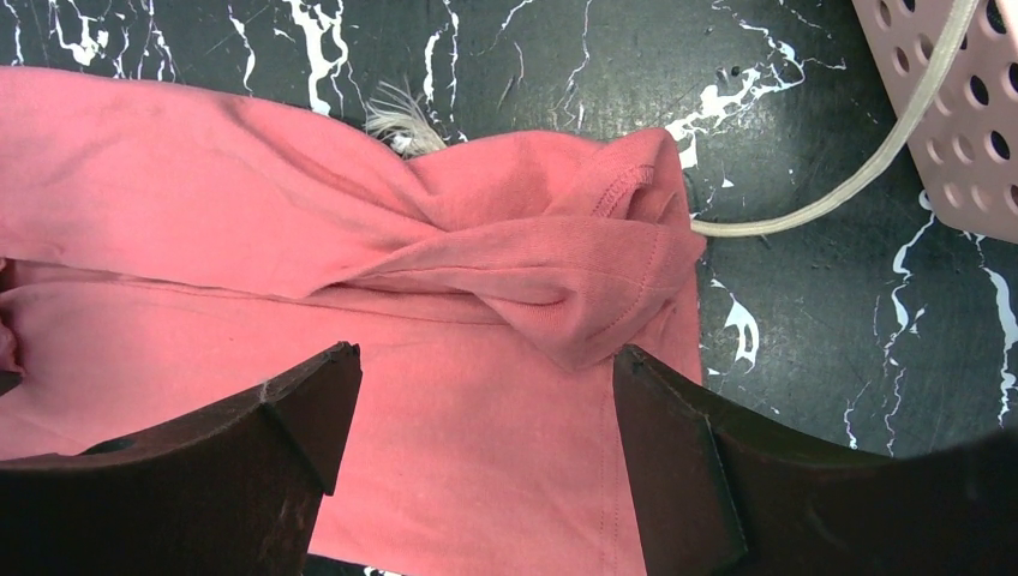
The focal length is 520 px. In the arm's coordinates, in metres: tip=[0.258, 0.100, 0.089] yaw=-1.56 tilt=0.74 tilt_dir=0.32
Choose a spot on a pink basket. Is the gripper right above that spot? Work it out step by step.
Pink basket: at (948, 108)
Going straight down, the gripper lands at: (518, 322)
Offset right in the picture ≈ 0.125 m
Offset up in the picture ≈ 0.069 m
Picture right, in the arm's axes = (cos(yaw), sin(yaw)) = (cos(-1.56), sin(-1.56)) = (0.011, -1.000)
Picture up, in the arm's axes = (-sin(yaw), cos(yaw)) = (1.000, 0.011)
Move = offset right × picture right + offset up × picture up = 0.125 × (0.011, -1.000) + 0.069 × (1.000, 0.011) = (0.070, -0.124) m
Goal = tip + move = (0.258, 0.100) + (0.070, -0.124) = (0.328, -0.024) m
Length of the move = √(0.070² + (-0.124)²) = 0.142 m
Lined up (within 0.02 m)? 0.142 ≥ 0.02, so no
